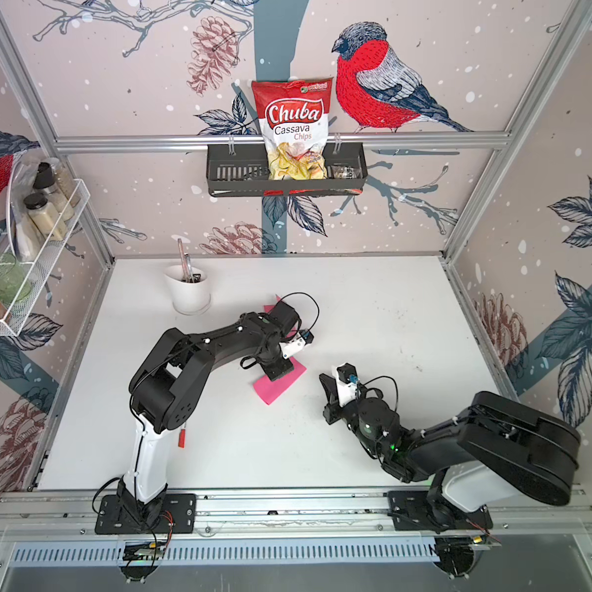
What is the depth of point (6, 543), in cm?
72.6
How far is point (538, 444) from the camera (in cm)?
45.9
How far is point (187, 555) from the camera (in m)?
0.707
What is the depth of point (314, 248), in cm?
126.2
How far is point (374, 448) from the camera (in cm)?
69.4
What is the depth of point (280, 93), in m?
0.797
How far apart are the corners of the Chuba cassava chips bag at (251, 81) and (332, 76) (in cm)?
18.4
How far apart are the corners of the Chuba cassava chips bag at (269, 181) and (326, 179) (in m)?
0.144
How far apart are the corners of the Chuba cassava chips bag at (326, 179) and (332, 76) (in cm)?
22.4
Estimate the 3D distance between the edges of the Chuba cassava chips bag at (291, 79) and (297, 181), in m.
0.221
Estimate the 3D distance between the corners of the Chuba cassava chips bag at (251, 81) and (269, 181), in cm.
22.4
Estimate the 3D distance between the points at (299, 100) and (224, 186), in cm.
27.1
